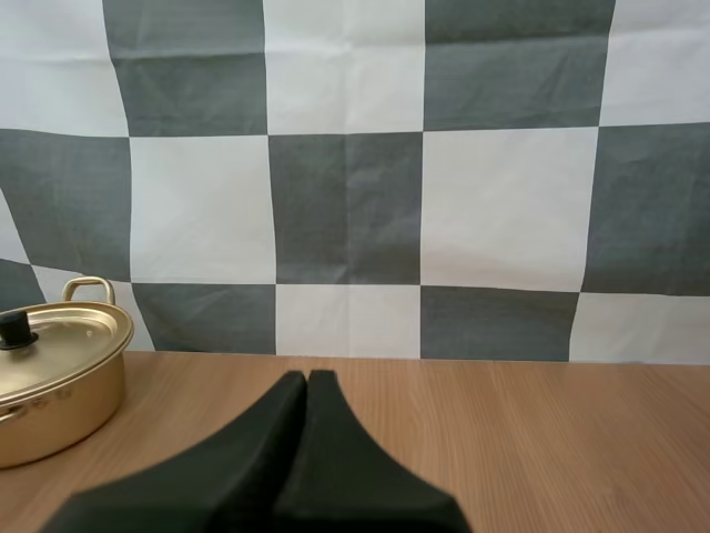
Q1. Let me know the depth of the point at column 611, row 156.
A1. ~390 millimetres.

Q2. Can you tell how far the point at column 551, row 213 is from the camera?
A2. ~412 millimetres.

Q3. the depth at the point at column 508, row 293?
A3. ~441 millimetres.

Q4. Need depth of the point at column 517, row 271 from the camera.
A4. ~431 millimetres.

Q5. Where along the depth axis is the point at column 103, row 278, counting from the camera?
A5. ~447 millimetres.

